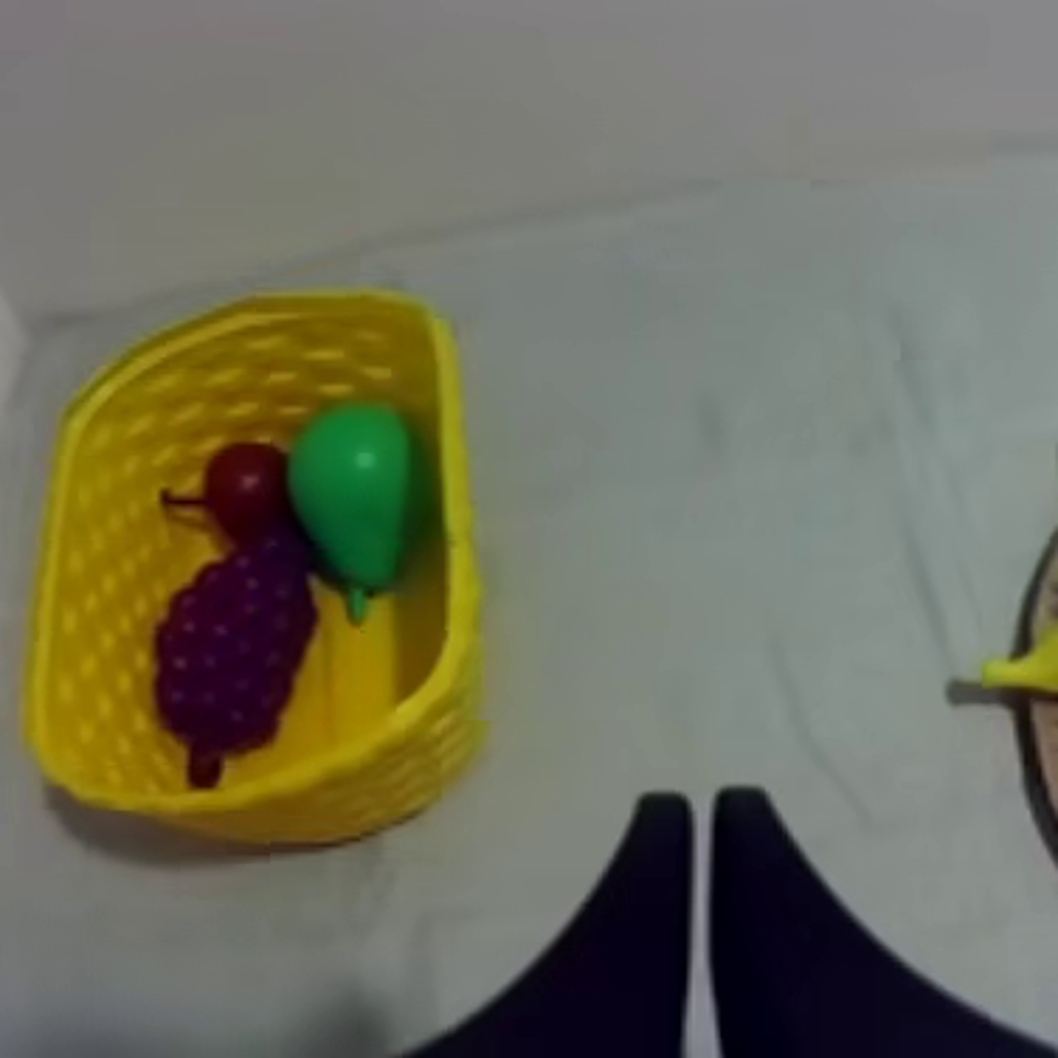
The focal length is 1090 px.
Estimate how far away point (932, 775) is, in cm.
45.4
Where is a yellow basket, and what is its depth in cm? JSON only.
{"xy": [91, 507], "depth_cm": 44.5}
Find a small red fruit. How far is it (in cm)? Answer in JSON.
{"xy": [246, 485], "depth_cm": 49.3}
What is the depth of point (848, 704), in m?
0.474
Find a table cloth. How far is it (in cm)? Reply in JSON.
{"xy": [716, 507], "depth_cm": 53.5}
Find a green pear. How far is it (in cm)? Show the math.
Location: (350, 491)
Endpoints: (323, 411), (401, 567)
Size in the image = √((401 − 323)² + (567 − 411)²) = 174 px
True size ≈ 8.2 cm
Distance from the camera = focal length × true size / size in the image = 1090 × 8.2 / 174 = 51.4 cm
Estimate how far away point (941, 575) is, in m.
0.503
